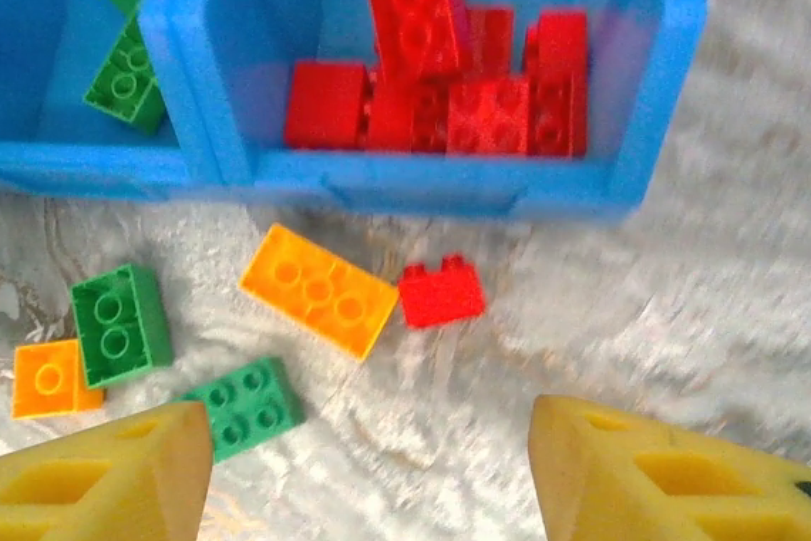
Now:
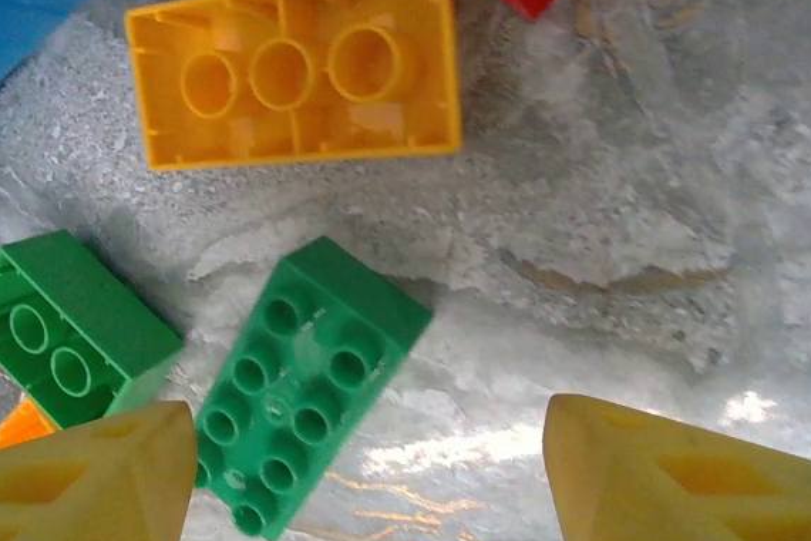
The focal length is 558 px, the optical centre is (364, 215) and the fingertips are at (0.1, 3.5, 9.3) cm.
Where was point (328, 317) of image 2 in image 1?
[267, 393]
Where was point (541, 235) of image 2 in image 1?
[370, 413]
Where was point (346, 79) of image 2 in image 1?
[340, 308]
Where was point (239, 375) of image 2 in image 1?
[211, 395]
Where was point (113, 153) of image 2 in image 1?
[204, 253]
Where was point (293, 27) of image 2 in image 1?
[332, 277]
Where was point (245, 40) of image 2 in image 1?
[312, 268]
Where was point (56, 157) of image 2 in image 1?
[171, 233]
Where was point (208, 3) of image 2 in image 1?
[309, 249]
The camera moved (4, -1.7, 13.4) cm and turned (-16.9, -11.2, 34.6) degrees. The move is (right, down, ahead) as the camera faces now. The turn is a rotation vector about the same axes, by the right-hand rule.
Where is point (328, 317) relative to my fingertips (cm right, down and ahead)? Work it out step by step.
Same point in image 1: (267, 393)
Lens distortion: small
Without the rotation = (267, 393) rotated by (16.9, 11.2, -34.6) degrees = (438, 222)
Disparity in x = 438 − 328 = 110 px
Pixels from centre = 438 − 364 = 74 px
Depth = (focal length × move right − pixels from centre × move ahead) ÷ disparity = (558 × 4 − 74 × 13.4) ÷ 110 = (2232 − 991.6) ÷ 110 = 1240.4 ÷ 110 = 11.3 cm
Right of the camera = (x − centre x) × depth ÷ focal length = (328 − 364) × 11.3 ÷ 558 = -0.7 cm
Down from the camera = (y − centre y) × depth ÷ focal length = (317 − 215) × 11.3 ÷ 558 = 2.1 cm
From the fingertips = (right, down, depth) − fingertips = (-0.7, 2.1, 11.3) − (0.1, 3.5, 9.3) = (-0.8, -1.4, 2.0) cm
Between the fingers? no
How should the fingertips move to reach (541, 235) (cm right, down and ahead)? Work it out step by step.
Same point in image 1: (370, 413)
Lens distortion: small
Without the rotation = (370, 413) rotated by (16.9, 11.2, -34.6) degrees = (535, 184)
Disparity in y = 184 − 235 = -51 px
Pixels from centre = 184 − 215 = -31 px
Depth = (focal length × move down − pixels from centre × move ahead) ÷ disparity = (558 × (-1.7) − (-31) × 13.4) ÷ (-51) = (-948.6 − (-415.4)) ÷ (-51) = -533.2 ÷ (-51) = 10.5 cm
Right of the camera = (x − centre x) × depth ÷ focal length = (541 − 364) × 10.5 ÷ 558 = 3.3 cm
Down from the camera = (y − centre y) × depth ÷ focal length = (235 − 215) × 10.5 ÷ 558 = 0.4 cm
From the fingertips = (right, down, depth) − fingertips = (3.3, 0.4, 10.5) − (0.1, 3.5, 9.3) = (3.2, -3.1, 1.2) cm
Between the fingers? no
